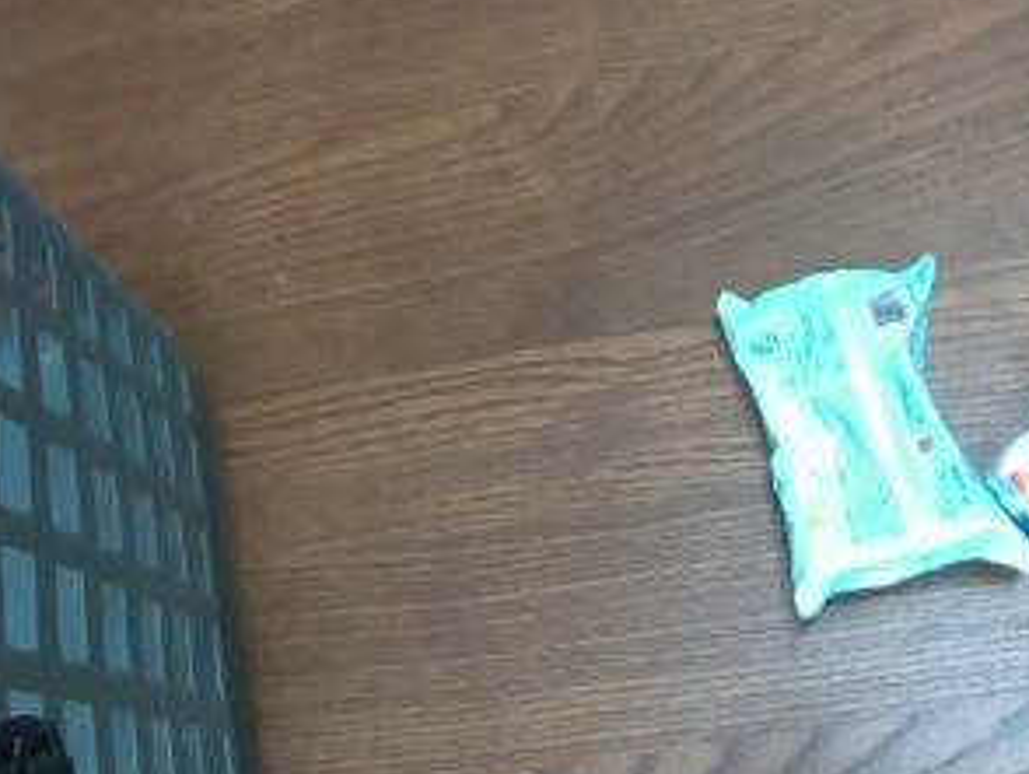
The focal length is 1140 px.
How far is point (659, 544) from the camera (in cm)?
42.8
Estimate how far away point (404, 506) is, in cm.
44.9
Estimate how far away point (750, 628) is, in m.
0.41
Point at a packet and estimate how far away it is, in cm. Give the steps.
Pixel: (890, 513)
Endpoints: (833, 273), (913, 575)
Size in pixels = sqrt((913 - 833)^2 + (575 - 273)^2) = 312 px
Physical size: about 11.7 cm
Depth = focal length * physical size / size in pixels = 1140 * 11.7 / 312 = 42.8 cm
